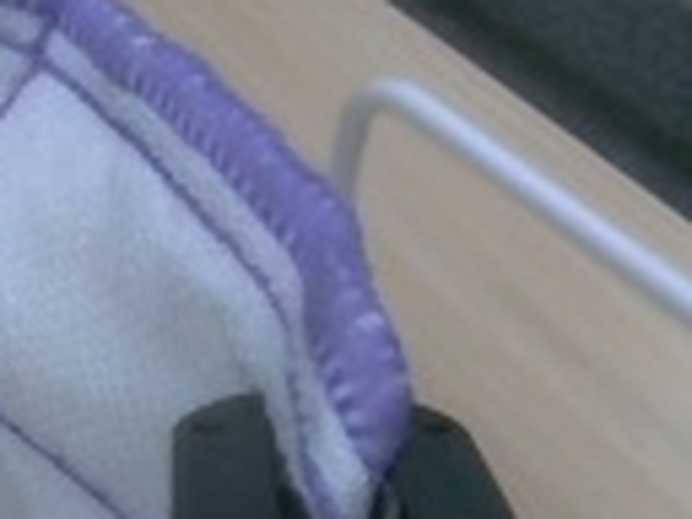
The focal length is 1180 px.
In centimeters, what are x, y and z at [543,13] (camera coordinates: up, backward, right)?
(32.5, -168.6, 25.8)

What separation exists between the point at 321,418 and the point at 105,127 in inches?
1.62

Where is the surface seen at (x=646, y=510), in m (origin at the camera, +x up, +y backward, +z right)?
(-0.092, -0.433, 0.107)

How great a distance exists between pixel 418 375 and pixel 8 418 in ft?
1.118

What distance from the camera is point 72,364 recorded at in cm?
11.9

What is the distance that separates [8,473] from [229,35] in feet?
1.563

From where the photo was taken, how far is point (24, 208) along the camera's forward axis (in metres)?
0.121

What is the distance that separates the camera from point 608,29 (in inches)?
66.04

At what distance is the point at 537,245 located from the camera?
51.8 cm

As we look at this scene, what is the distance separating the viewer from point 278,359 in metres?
0.099

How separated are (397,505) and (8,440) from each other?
62 millimetres

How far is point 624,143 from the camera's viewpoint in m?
1.531

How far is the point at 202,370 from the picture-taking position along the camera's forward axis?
0.348 ft

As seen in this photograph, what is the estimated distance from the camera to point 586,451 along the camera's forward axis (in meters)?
0.448

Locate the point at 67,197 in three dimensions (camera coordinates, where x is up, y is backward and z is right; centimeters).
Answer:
(0.6, -11.8, -2.8)

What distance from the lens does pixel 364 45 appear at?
59.6 centimetres
